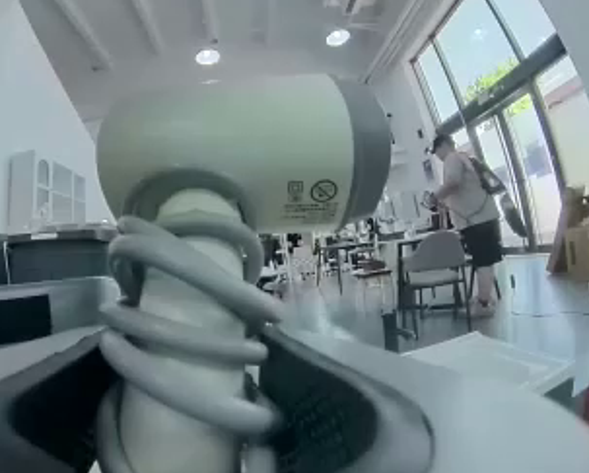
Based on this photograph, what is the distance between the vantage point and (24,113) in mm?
1707

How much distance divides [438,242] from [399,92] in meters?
5.400

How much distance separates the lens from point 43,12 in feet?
9.465

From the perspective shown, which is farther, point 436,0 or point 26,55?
point 436,0

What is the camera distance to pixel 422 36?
195.89 inches

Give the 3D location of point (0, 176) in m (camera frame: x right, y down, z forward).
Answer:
(-2.234, -0.390, 1.482)

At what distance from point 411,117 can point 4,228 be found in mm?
7269

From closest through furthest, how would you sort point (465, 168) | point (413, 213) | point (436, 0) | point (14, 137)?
point (14, 137), point (465, 168), point (436, 0), point (413, 213)

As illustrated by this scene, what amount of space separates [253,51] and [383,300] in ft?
19.632

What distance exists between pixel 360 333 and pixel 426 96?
5.478m

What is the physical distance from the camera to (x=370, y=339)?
8.162 ft

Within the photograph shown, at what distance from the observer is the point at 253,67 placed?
20.137ft

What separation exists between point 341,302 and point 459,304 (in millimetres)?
1561

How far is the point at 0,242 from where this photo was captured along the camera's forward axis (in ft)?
2.916

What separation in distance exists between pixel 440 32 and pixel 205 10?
4682mm

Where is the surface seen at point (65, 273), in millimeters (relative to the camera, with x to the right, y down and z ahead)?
(-941, 197, 991)

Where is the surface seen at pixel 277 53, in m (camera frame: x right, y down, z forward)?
(-0.202, -4.345, 6.263)

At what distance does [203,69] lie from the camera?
5.848 meters

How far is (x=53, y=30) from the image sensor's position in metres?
3.334

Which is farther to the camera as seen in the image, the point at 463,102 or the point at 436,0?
the point at 463,102

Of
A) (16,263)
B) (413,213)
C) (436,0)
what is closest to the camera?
(16,263)

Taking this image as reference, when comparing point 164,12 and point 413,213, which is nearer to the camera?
point 164,12

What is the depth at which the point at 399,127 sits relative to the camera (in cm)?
674.6
